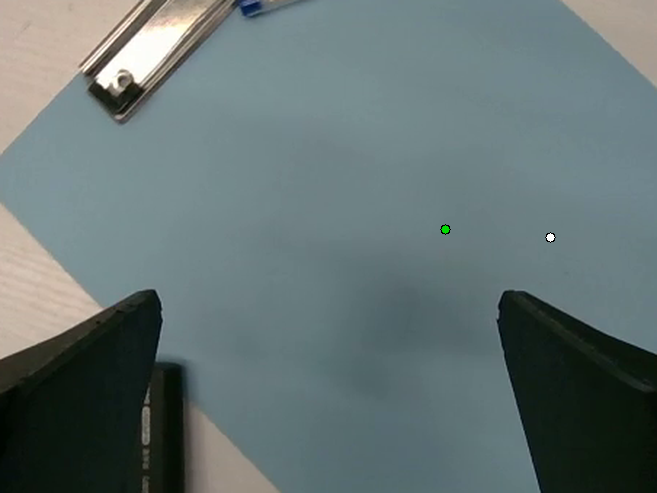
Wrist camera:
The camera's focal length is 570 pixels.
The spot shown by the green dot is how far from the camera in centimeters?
22.3 cm.
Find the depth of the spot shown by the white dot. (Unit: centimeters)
22.0 cm.
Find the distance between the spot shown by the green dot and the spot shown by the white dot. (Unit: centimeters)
4.0 cm.
